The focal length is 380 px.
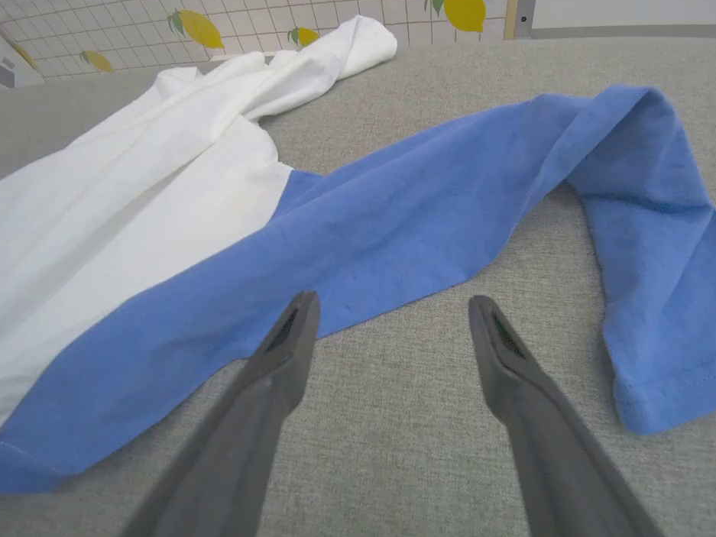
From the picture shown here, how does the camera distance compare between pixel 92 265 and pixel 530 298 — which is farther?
pixel 92 265

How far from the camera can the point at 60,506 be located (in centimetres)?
16.7

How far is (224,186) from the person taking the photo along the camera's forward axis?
23.6cm

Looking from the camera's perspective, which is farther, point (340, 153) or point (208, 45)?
point (208, 45)

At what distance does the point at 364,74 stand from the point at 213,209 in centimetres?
18.7

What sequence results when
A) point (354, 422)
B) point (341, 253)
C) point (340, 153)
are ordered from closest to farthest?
1. point (354, 422)
2. point (341, 253)
3. point (340, 153)

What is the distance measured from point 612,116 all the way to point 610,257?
0.065 metres

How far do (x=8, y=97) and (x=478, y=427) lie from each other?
2.022 feet

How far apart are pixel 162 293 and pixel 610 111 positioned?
20.6cm

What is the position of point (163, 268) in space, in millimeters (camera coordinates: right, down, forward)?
(-106, 0, 209)

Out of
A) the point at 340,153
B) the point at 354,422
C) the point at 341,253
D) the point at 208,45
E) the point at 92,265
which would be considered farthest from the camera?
the point at 208,45

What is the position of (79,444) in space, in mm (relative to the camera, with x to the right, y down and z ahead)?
(-120, 76, 163)

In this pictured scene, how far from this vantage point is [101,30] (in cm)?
92.1

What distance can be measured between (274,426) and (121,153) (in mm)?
251

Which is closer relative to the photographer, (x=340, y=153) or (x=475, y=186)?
(x=475, y=186)

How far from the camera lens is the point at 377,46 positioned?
328 mm

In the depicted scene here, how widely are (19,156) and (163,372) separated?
307 millimetres

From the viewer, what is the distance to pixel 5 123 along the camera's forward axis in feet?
1.296

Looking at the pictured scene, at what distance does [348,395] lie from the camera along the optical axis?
167 millimetres

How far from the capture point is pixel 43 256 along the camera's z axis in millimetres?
208

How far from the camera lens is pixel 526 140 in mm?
186

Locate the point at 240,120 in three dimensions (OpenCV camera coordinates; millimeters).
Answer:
(-83, -105, 268)

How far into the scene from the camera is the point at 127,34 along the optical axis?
3.017 ft
